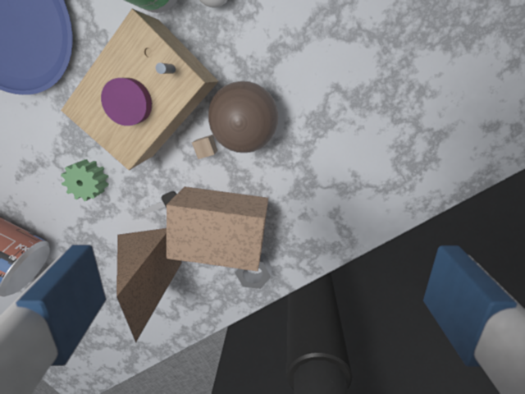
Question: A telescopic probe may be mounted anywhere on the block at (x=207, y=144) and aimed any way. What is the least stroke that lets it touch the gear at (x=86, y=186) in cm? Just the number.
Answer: 12

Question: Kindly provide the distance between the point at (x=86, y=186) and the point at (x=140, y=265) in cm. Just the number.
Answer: 12

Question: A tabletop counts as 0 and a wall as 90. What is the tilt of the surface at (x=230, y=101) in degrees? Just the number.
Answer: 35

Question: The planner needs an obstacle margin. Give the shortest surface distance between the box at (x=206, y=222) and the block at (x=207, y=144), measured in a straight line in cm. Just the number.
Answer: 4

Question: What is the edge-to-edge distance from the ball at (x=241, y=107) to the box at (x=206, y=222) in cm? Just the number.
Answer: 6

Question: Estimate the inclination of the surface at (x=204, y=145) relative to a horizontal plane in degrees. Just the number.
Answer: 0

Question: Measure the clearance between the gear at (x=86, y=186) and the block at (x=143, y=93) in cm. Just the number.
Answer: 5

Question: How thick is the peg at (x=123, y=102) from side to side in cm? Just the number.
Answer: 4

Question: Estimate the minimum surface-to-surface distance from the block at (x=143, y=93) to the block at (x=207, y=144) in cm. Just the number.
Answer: 2

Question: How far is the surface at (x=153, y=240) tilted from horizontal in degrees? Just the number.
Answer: 90

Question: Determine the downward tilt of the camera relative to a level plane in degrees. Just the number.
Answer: 68

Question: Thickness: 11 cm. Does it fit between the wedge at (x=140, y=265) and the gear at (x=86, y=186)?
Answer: nope

